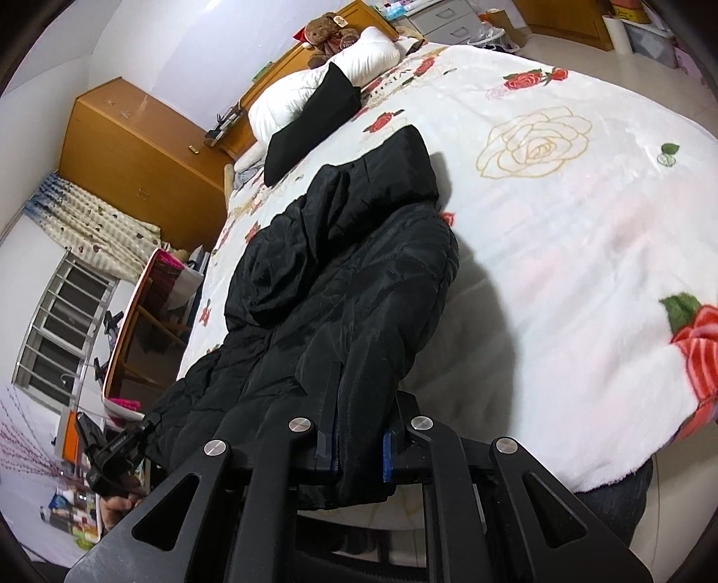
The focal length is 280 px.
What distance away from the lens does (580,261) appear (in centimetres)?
14.2

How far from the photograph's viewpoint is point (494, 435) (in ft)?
0.443

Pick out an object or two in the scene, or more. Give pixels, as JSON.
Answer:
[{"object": "barred window", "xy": [62, 323]}]

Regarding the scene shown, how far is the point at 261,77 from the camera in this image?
1.293 meters

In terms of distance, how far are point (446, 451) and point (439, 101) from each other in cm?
67.0

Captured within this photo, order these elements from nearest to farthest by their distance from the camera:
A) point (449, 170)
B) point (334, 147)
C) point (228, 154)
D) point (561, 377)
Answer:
point (561, 377) → point (449, 170) → point (334, 147) → point (228, 154)

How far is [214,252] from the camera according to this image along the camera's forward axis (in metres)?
1.282

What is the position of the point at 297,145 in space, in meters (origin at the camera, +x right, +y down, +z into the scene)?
(-0.228, -0.593, 0.918)

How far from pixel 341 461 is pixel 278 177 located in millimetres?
1136

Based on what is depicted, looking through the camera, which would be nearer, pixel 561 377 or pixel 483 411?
pixel 561 377

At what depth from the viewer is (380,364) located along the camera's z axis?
0.308 ft

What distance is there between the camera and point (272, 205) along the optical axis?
2.978 ft

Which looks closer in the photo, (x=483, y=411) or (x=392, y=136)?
(x=483, y=411)

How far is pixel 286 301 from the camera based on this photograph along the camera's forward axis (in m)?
0.361

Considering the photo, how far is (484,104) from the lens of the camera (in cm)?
37.3

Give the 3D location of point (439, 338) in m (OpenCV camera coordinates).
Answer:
(0.061, 0.028, 0.198)

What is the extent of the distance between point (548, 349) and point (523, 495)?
11.9 cm

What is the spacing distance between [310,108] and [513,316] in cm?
103.7
